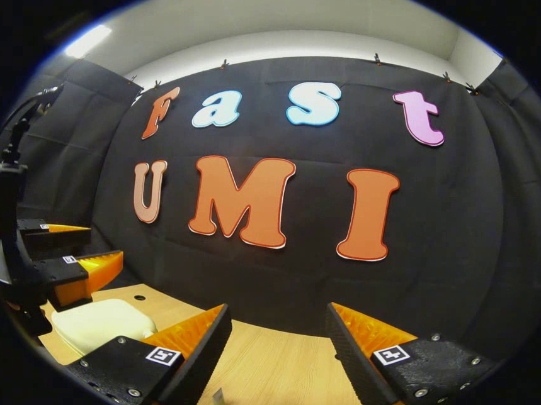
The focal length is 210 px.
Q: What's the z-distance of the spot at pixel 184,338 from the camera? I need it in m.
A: 0.084
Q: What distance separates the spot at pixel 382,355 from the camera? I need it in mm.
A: 55
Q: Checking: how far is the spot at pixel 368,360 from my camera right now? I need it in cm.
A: 5.7
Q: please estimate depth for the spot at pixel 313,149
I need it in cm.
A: 61.5
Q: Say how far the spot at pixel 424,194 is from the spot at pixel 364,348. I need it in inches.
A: 24.1
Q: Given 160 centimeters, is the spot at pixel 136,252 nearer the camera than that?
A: Yep.
